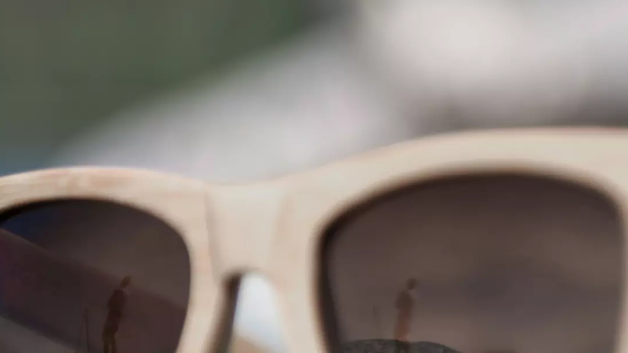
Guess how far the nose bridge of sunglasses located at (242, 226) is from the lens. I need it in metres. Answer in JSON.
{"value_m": 0.156}
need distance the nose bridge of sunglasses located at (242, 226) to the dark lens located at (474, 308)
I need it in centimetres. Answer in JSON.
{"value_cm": 4.1}
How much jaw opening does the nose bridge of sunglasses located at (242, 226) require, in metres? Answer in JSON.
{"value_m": 0.016}
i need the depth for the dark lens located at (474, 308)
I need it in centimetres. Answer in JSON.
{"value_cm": 15.5}
